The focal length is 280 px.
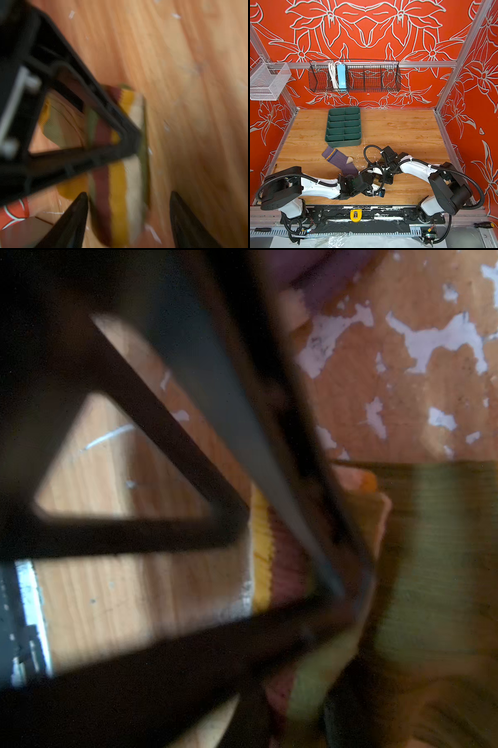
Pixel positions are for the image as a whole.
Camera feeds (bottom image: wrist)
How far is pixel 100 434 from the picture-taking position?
13.3 cm

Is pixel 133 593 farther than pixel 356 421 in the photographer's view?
Yes

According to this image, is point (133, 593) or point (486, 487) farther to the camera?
point (133, 593)

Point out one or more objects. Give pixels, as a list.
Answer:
- olive-green sock (445, 552)

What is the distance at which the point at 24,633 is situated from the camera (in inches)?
6.23

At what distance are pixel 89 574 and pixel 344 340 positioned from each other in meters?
0.141

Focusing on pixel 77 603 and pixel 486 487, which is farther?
pixel 77 603

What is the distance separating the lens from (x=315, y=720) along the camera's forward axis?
6.1 cm

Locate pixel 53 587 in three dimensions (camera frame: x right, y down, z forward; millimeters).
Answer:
(-87, 38, 146)

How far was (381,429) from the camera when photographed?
93 millimetres

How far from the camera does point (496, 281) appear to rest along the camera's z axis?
78mm

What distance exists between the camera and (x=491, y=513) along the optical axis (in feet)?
0.271

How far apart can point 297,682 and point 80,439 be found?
127 millimetres

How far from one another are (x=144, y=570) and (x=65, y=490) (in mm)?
50

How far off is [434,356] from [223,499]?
88mm

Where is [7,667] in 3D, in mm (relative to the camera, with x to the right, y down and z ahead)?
(-117, 78, 163)

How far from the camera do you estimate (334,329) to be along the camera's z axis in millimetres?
97

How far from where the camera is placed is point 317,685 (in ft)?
0.217
